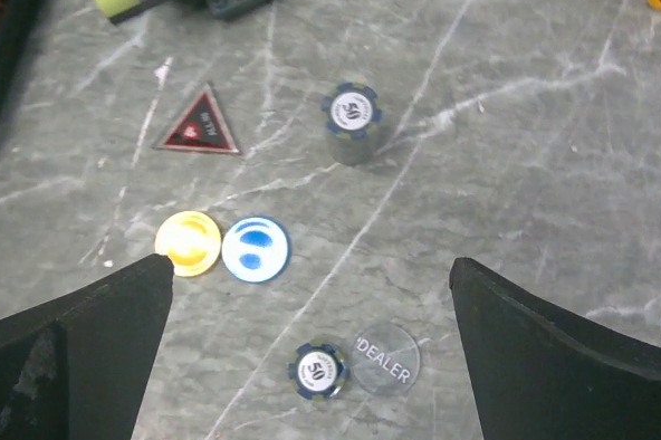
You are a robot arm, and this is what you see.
Measured sideways from the fingers, the position of the yellow disc at column 188, row 240 is 10.0 cm to the left.
The dark red triangle at column 201, row 134 lies at roughly 38.6 cm from the camera.
Measured at the fingertips, my distance to the poker chip at column 316, row 365 is 20.8 cm.
The TCP must translate sideways to align with the dark red triangle at column 201, row 134, by 9.5 cm to the left.
